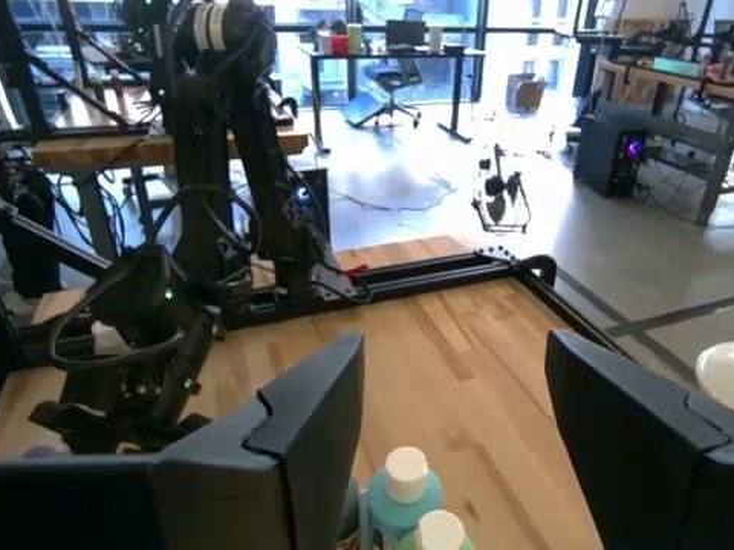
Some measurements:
the bright blue bottle vertical displacement from fingertip boresight, wrist camera	17.8 centimetres down.
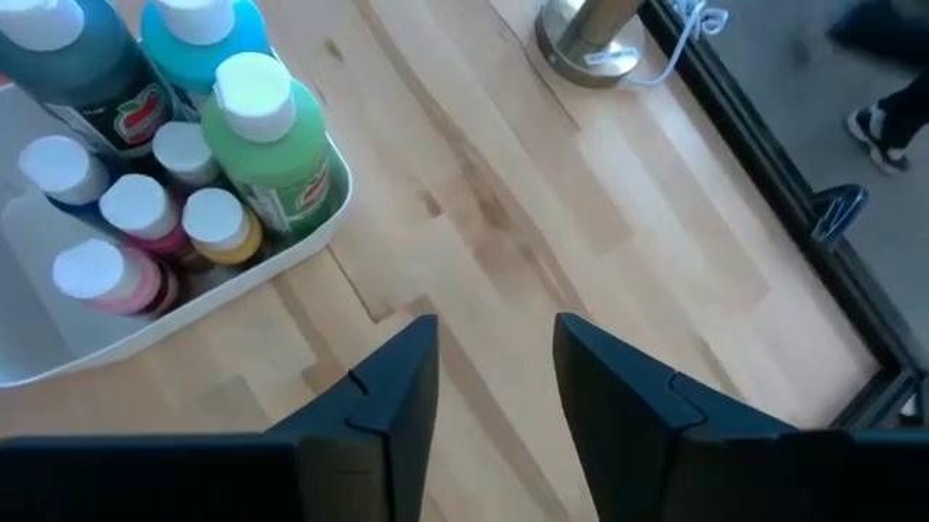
the white cap at pixel 253,89 vertical displacement from fingertip boresight, wrist camera	5.3 centimetres up.
